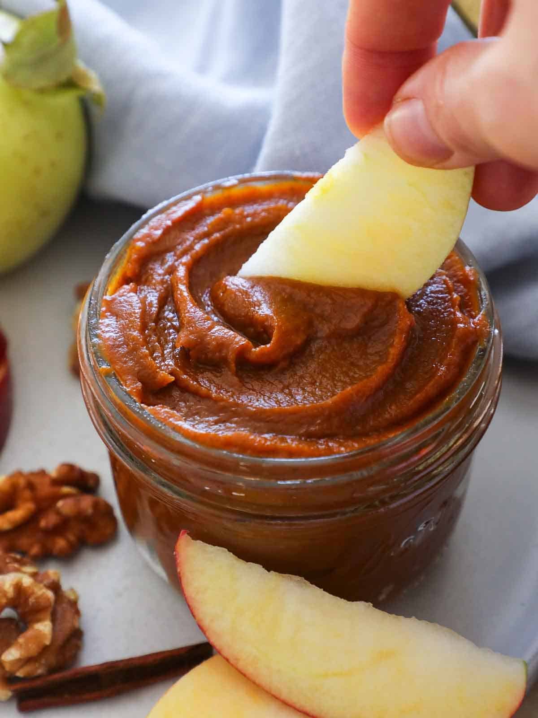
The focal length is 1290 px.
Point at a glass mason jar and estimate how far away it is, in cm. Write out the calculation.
Location: (294, 495)
Opposite edges: (100, 434), (462, 499)
Size in pixels = √((462 - 100)² + (499 - 434)²) = 368 px
Real size ≈ 7.4 cm
Distance = focal length · real size / size in pixels = 1290 · 7.4 / 368 = 25.9 cm
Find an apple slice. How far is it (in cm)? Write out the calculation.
Location: (368, 222)
Opposite edges: (239, 272), (471, 186)
Size in pixels = √((471 - 239)² + (272 - 186)²) = 247 px
Real size ≈ 5.0 cm
Distance = focal length · real size / size in pixels = 1290 · 5.0 / 247 = 26.1 cm
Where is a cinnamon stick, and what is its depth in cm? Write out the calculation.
Location: (106, 678)
Opposite edges: (18, 698), (210, 654)
Size in pixels = √((210 - 18)² + (698 - 654)²) = 197 px
Real size ≈ 4.3 cm
Distance = focal length · real size / size in pixels = 1290 · 4.3 / 197 = 28.2 cm
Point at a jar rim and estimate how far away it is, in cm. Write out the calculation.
Location: (247, 460)
Opposite edges: (78, 337), (477, 380)
Size in pixels = √((477 - 78)² + (380 - 337)²) = 401 px
Real size ≈ 8.1 cm
Distance = focal length · real size / size in pixels = 1290 · 8.1 / 401 = 26.1 cm
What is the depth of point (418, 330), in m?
0.270
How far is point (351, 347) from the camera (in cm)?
26.6
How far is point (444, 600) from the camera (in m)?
0.294
